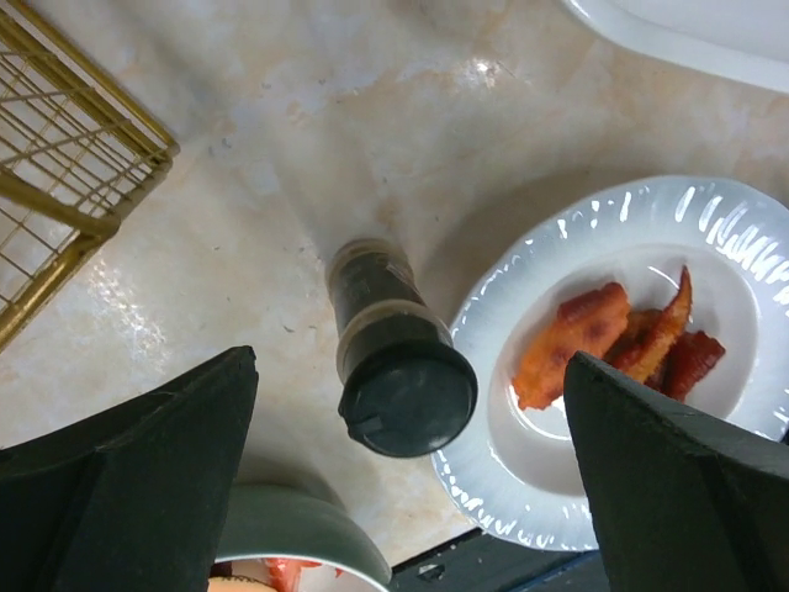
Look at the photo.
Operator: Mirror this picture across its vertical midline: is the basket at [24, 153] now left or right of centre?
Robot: right
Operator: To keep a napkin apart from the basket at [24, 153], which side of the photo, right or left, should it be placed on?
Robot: right
